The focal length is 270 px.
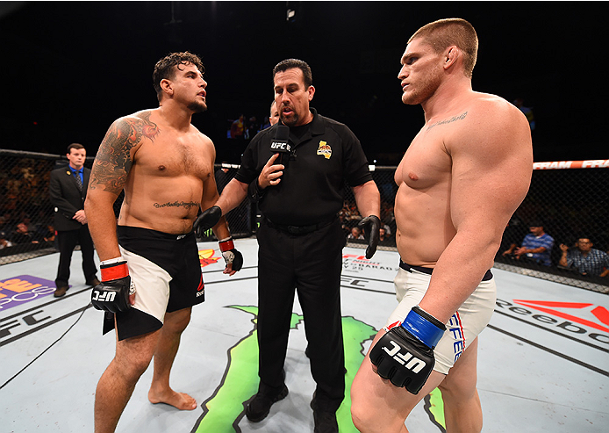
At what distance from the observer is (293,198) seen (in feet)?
4.86

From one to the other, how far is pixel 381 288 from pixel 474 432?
2.28 meters

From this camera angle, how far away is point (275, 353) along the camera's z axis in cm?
158

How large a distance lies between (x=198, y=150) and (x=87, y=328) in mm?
1976

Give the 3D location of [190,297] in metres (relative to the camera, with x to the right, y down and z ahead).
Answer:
(-0.62, 0.44, 1.50)

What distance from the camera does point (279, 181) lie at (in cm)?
149

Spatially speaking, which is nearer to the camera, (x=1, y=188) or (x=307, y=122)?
(x=307, y=122)

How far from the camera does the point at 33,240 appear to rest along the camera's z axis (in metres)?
5.20

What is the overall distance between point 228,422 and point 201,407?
0.64ft

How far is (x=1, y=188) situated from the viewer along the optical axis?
5480 millimetres

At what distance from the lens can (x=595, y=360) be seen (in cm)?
204

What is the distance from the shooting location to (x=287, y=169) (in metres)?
1.51

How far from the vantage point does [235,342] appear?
218cm

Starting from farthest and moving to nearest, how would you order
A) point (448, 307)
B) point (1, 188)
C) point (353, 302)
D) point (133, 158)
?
point (1, 188) → point (353, 302) → point (133, 158) → point (448, 307)

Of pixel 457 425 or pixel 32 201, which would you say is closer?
pixel 457 425

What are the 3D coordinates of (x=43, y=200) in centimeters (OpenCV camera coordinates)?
(-554, -33, 580)

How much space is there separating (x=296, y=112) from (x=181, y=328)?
1397 millimetres

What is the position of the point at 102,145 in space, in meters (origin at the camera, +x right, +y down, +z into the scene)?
(-0.90, -0.32, 1.22)

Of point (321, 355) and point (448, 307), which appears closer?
point (448, 307)

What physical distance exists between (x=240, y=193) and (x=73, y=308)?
7.50ft

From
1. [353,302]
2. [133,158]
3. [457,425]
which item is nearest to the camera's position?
[457,425]

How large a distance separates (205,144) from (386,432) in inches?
62.7

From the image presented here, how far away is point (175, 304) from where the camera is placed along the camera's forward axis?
1432mm
